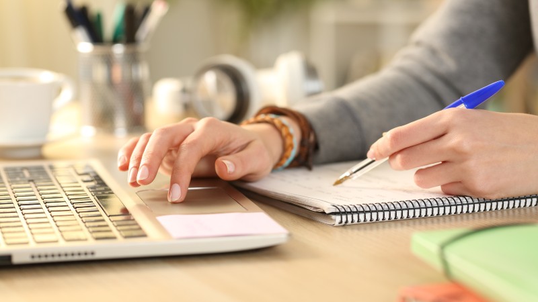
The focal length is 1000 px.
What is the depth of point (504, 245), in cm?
52.5
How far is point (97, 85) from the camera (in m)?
1.049
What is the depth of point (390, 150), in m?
0.675
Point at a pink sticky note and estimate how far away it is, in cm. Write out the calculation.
Pixel: (218, 224)
Opposite edges: (162, 224), (287, 231)
Size in pixels = √((287 − 162)² + (231 − 224)²) = 125 px
Physical size ≈ 7.6 cm
Depth = focal length × physical size ÷ size in pixels = 1000 × 7.6 ÷ 125 = 60.8 cm
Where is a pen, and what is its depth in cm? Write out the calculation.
Pixel: (458, 103)
Opposite edges: (334, 185), (502, 80)
Size in pixels = √((502 − 334)² + (185 − 80)²) = 198 px
Physical size ≈ 13.7 cm
Depth = focal length × physical size ÷ size in pixels = 1000 × 13.7 ÷ 198 = 69.2 cm
